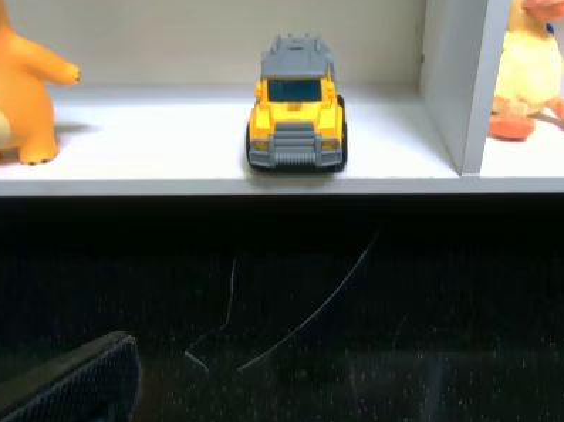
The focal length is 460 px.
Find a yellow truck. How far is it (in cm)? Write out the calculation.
Location: (299, 103)
Edge pixels: (255, 104), (343, 104)
Apparent size = 343 - 255 = 88 px
True size: about 5.4 cm
Distance = focal length * true size / apparent size = 460 * 5.4 / 88 = 28.2 cm
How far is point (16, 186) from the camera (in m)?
0.298
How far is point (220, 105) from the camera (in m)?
0.405
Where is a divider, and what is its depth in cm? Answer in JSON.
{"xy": [461, 70], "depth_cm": 29.0}
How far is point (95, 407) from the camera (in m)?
0.093
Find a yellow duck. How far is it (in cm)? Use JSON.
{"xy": [537, 50], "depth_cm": 33.7}
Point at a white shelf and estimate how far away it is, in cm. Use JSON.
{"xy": [147, 185], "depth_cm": 29.6}
